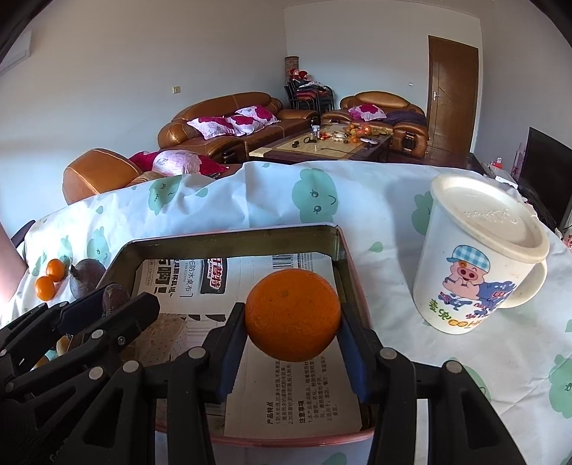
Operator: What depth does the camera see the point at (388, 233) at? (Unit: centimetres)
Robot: 20.5
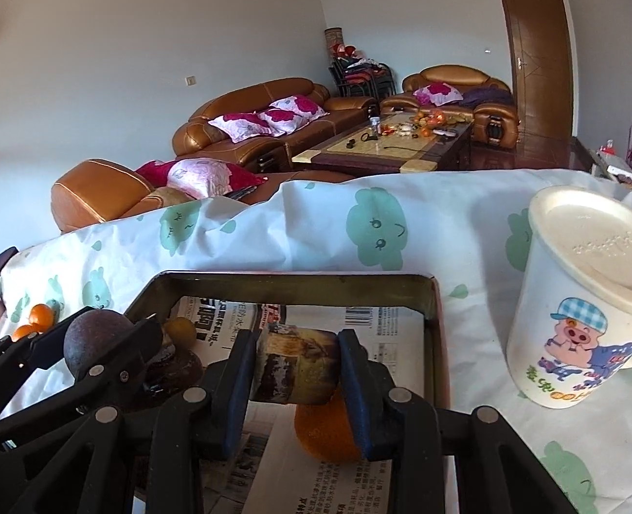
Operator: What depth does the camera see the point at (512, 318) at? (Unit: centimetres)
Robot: 17.1
